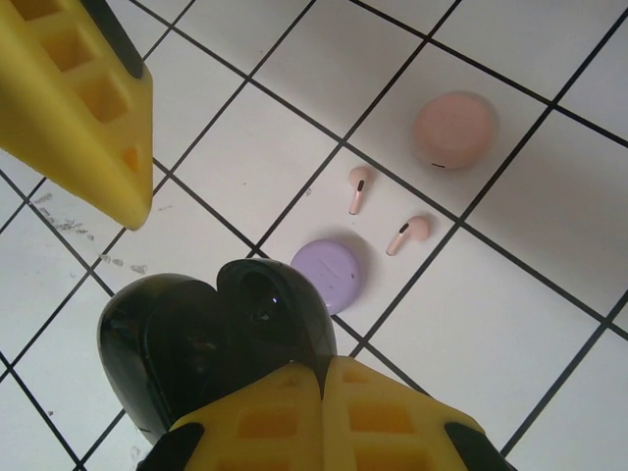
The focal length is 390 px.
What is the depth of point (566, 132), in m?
0.249
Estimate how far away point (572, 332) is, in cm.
22.5
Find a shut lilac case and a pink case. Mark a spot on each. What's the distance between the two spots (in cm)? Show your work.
Shut lilac case: pixel (329, 276), depth: about 24.4 cm
Pink case: pixel (453, 130), depth: about 24.7 cm
Difference across the image: about 12.2 cm
Depth difference = 24.7 - 24.4 = 0.3 cm
Total distance = sqrt(difference across the image^2 + depth difference^2) = sqrt(12.2^2 + 0.3^2) = 12.2 cm
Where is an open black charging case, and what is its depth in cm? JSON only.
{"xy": [211, 339], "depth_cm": 8.3}
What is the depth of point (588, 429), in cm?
21.3
